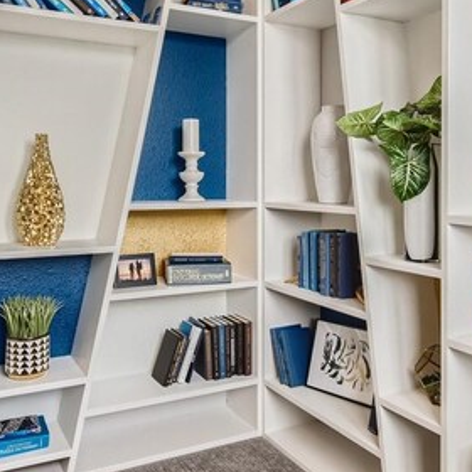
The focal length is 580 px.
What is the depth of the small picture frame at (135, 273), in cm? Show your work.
Endpoints: (115, 273), (157, 273)
True size ~ 16.9 cm
Size in the image = 157 - 115 = 42 px
Depth = focal length * true size / size in the image = 580 * 16.9 / 42 = 233.4 cm
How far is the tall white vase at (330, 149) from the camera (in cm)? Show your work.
Endpoints: (325, 104), (333, 205)
True size ~ 37.7 cm
Size in the image = sqrt((333 - 325)**2 + (205 - 104)**2) = 101 px
Depth = focal length * true size / size in the image = 580 * 37.7 / 101 = 216.5 cm
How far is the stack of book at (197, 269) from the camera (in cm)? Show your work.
Endpoints: (163, 270), (232, 268)
True size ~ 28.1 cm
Size in the image = sqrt((232 - 163)**2 + (270 - 268)**2) = 69 px
Depth = focal length * true size / size in the image = 580 * 28.1 / 69 = 236.2 cm
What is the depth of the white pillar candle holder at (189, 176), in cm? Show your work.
Endpoints: (190, 151), (192, 202)
True size ~ 21.3 cm
Size in the image = sqrt((192 - 190)**2 + (202 - 151)**2) = 51 px
Depth = focal length * true size / size in the image = 580 * 21.3 / 51 = 242.2 cm
